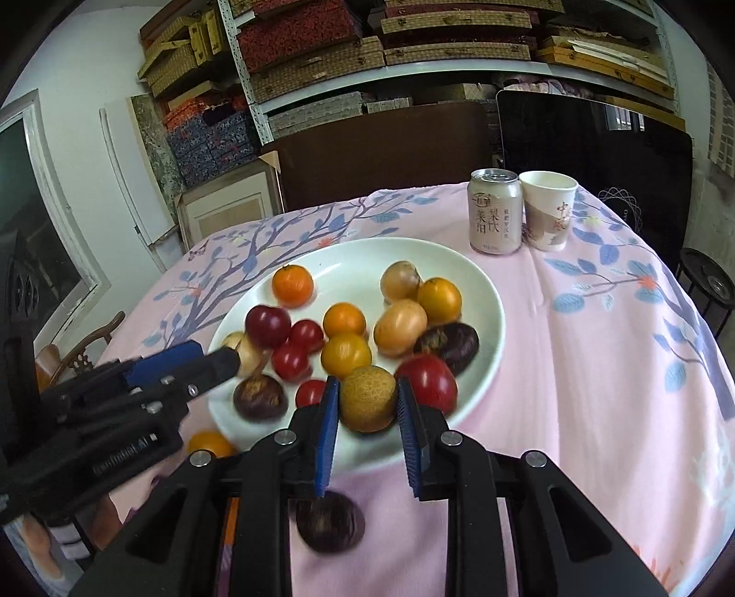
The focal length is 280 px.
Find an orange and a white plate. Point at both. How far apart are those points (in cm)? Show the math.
Orange: pixel (292, 284), depth ~ 28.0 cm
White plate: pixel (348, 270), depth ~ 31.7 cm
Difference in the image plane ~ 5.8 cm
Depth difference = 31.7 - 28.0 = 3.7 cm
Total distance = sqrt(difference in the image plane**2 + depth difference**2) = sqrt(5.8**2 + 3.7**2) = 6.9 cm
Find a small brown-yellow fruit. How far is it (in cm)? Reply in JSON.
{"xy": [368, 388], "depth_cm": 11.7}
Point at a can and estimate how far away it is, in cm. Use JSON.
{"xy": [494, 189], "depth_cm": 25.4}
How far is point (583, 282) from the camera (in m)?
0.230
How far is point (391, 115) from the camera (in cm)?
83.7
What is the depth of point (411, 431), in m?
0.083
